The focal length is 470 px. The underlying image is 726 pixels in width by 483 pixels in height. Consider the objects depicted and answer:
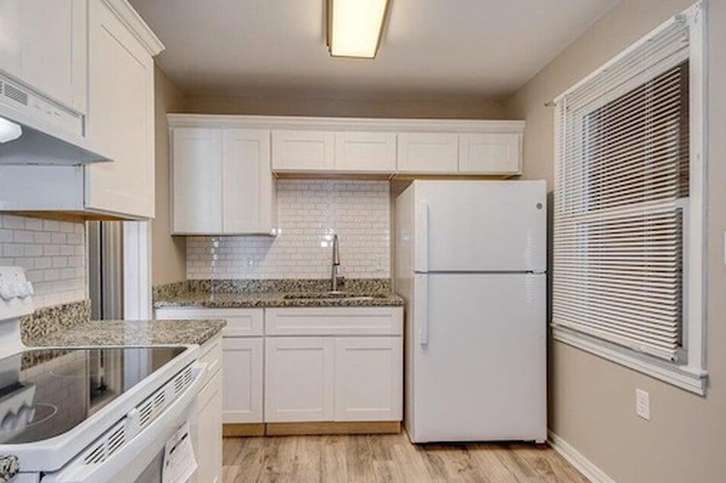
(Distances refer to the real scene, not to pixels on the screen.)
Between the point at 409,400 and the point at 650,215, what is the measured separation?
1.71 m

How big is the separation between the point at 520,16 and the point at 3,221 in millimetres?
2397

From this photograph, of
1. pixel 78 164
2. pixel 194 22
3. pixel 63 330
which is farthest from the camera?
pixel 194 22

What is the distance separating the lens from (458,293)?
2752 millimetres

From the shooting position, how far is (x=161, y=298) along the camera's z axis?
116 inches

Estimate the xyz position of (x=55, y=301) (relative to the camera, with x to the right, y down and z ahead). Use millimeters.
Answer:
(-1233, 244, 1939)

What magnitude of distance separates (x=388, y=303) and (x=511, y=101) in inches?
72.9

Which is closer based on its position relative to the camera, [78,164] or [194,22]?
[78,164]

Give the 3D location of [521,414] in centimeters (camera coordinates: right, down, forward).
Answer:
(95, 104, 274)

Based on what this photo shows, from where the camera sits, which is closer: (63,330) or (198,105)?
(63,330)

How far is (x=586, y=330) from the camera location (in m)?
2.38

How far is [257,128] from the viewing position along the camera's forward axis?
3236 mm

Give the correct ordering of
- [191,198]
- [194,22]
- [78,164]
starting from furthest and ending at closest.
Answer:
[191,198]
[194,22]
[78,164]

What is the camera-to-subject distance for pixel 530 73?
3.10 m

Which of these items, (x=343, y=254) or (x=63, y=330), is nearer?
(x=63, y=330)

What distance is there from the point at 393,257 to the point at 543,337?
4.18 ft

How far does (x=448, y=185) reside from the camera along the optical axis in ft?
9.06

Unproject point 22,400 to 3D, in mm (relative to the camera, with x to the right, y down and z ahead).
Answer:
(-772, 363, 1093)

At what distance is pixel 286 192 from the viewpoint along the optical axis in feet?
11.8

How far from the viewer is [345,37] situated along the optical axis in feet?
7.98

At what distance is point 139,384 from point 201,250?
2.49 m

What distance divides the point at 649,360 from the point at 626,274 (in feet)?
1.28

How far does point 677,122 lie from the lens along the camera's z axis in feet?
5.95
